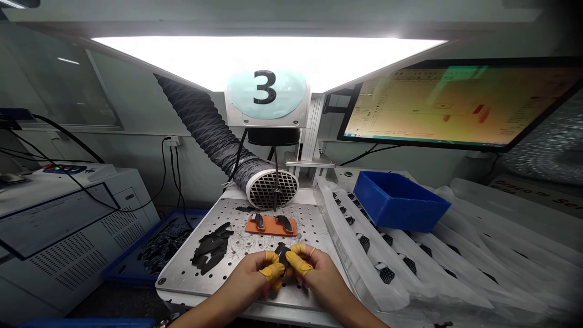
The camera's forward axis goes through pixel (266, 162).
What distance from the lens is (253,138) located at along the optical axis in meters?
0.24

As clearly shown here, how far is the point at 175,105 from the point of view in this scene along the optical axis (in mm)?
515

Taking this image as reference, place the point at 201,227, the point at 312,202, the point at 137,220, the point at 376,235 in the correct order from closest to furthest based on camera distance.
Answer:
the point at 376,235 < the point at 201,227 < the point at 312,202 < the point at 137,220

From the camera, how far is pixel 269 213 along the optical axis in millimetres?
411

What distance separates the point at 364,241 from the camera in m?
0.31

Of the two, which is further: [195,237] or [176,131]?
[176,131]

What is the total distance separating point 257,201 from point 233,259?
0.17 m

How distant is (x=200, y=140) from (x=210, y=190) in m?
0.94

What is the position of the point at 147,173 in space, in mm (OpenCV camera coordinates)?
(-861, 109, 1033)

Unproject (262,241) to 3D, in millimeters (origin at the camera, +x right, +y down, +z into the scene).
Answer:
(-9, 236, 322)

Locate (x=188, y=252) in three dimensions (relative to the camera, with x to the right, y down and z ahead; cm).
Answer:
(-15.9, 24.4, 29.0)

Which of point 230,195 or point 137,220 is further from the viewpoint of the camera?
point 137,220

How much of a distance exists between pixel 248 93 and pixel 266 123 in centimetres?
4.7

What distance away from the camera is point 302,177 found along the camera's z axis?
2.264 feet

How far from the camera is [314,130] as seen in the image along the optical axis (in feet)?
1.57

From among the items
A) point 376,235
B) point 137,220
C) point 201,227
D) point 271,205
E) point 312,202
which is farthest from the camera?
point 137,220

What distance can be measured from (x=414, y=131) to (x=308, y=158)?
313 mm

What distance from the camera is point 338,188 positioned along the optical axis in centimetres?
48.8

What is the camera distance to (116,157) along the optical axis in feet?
3.69

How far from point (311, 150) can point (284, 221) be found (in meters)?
0.32

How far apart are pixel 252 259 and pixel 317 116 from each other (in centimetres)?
49.4

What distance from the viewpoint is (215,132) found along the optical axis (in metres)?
0.53

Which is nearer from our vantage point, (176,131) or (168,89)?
(168,89)
